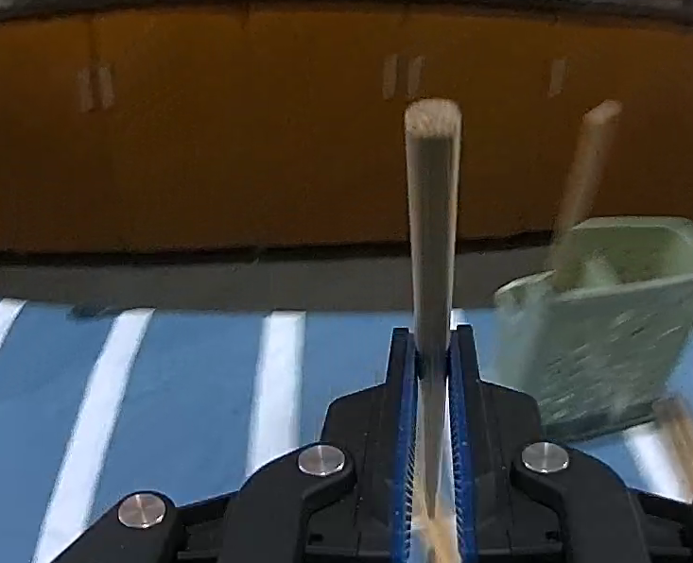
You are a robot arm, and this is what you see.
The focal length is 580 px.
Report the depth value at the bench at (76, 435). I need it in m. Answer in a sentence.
In camera coordinates, the bench at (76, 435) has a depth of 0.38 metres.
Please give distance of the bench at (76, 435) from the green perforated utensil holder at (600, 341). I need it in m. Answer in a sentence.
The bench at (76, 435) and the green perforated utensil holder at (600, 341) are 0.36 metres apart.
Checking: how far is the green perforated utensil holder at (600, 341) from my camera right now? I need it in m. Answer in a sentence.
As far as I can tell, the green perforated utensil holder at (600, 341) is 0.32 metres from the camera.
